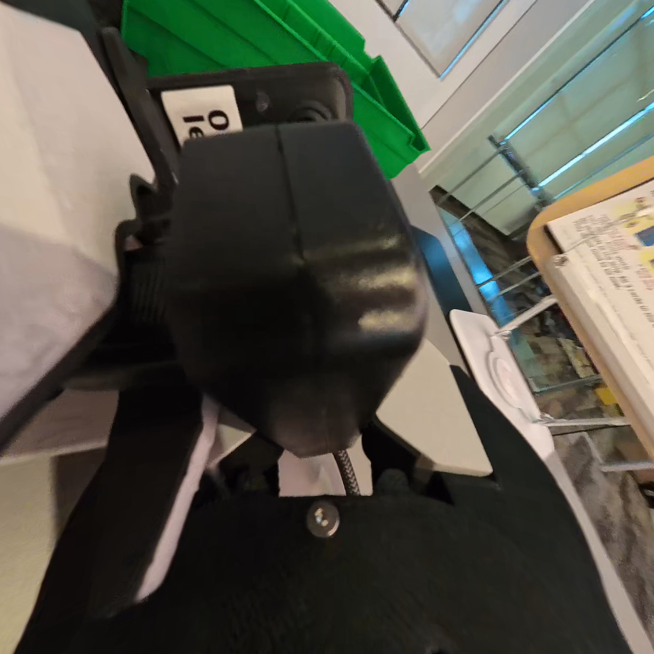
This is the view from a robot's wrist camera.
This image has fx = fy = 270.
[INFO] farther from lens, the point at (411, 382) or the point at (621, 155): point at (621, 155)
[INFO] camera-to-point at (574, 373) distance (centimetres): 368.6
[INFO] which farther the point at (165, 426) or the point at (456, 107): point at (456, 107)
